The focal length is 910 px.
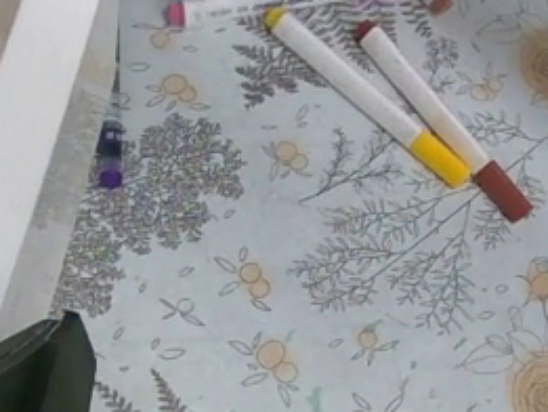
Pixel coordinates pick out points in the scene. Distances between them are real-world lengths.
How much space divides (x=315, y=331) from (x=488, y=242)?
94 millimetres

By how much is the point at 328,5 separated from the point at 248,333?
171 millimetres

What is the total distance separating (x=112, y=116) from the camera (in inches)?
16.05

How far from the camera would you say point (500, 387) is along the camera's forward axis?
1.294 ft

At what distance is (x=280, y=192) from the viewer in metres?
0.41

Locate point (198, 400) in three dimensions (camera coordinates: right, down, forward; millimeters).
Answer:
(-30, 80, 375)

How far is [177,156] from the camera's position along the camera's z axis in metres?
0.41

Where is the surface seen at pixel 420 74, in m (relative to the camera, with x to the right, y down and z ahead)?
(0.074, -0.065, 0.446)

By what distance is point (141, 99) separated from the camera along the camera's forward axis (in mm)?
419

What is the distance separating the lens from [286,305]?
39.5 cm

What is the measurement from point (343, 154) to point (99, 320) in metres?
0.13

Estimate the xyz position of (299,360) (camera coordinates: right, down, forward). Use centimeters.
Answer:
(1.2, 6.6, 38.7)

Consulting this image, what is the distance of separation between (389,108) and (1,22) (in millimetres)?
234

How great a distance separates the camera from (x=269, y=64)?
435 mm

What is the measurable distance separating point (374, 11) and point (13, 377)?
0.37 metres

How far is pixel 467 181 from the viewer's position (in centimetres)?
42.8

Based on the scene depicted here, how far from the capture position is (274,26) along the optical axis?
0.44 metres
